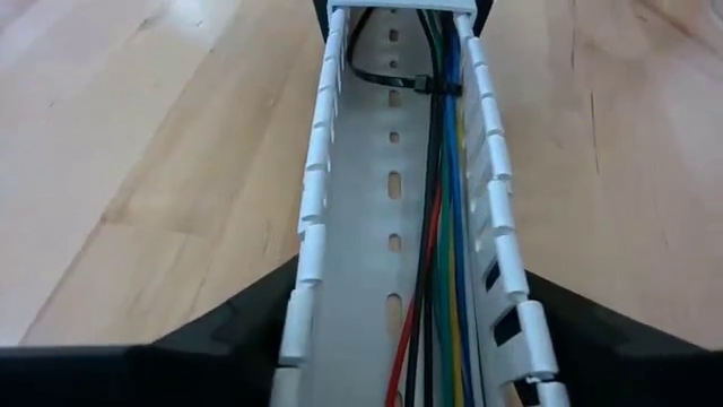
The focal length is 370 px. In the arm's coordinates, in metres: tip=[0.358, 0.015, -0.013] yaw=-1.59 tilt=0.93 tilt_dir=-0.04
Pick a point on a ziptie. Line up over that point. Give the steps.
Ziptie: at (398, 78)
Spot straight below the gripper: (396, 279)
Error right in the picture ≈ 0.004 m
Error up in the picture ≈ 0.087 m
Picture right, in the arm's axes = (cos(yaw), sin(yaw)) = (cos(-1.59), sin(-1.59)) = (-0.019, -1.000)
Picture up, in the arm's axes = (-sin(yaw), cos(yaw)) = (1.000, -0.019)
Move = error right × picture right + error up × picture up = 0.004 × (-0.019, -1.000) + 0.087 × (1.000, -0.019) = (0.087, -0.006) m
Target = tip + move = (0.358, 0.015) + (0.087, -0.006) = (0.445, 0.009) m
Length of the move = √(0.087² + (-0.006)²) = 0.087 m
Lined up before the move (within 0.02 m)? 0.087 ≥ 0.02, so no
